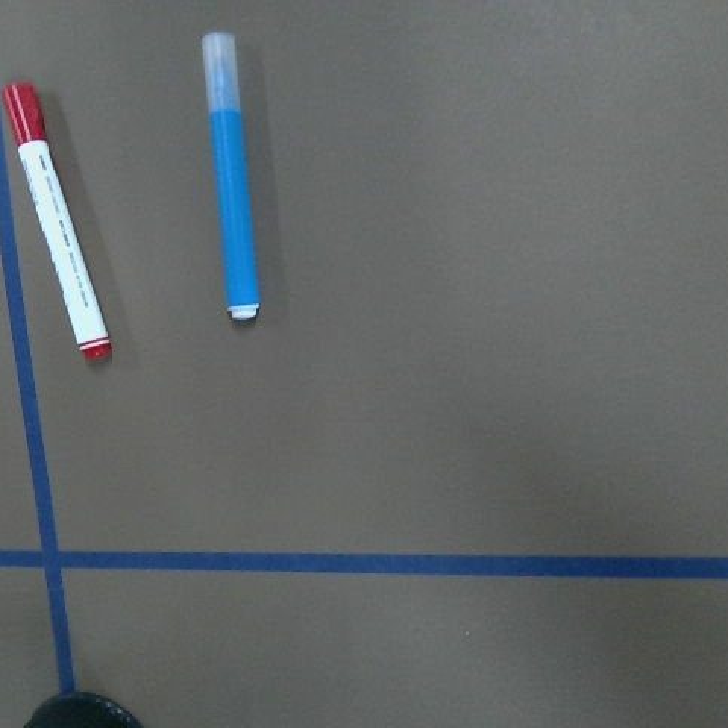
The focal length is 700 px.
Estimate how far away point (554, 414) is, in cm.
31.0
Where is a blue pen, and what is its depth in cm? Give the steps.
Location: (216, 44)
Opposite edges: (217, 32), (244, 319)
Span in pixels = sqrt((244 - 217)^2 + (319 - 32)^2) = 288 px
Actual span ≈ 13.3 cm
Depth = focal length * actual span / span in pixels = 700 * 13.3 / 288 = 32.3 cm
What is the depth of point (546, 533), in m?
0.316
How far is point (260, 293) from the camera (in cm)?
34.0
